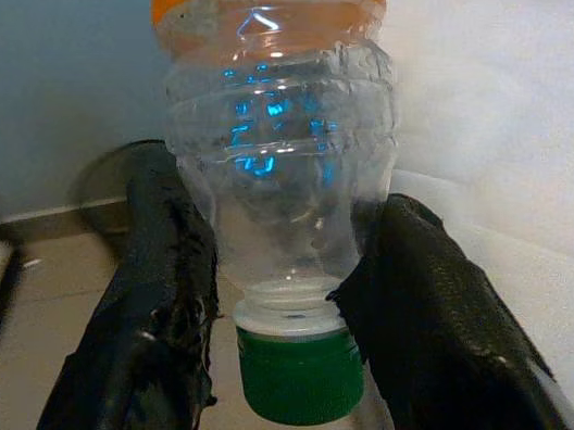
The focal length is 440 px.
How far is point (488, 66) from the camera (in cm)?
36.0
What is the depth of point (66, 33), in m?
0.80
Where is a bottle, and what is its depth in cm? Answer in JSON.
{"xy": [278, 81], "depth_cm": 7.1}
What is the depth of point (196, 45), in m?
0.07
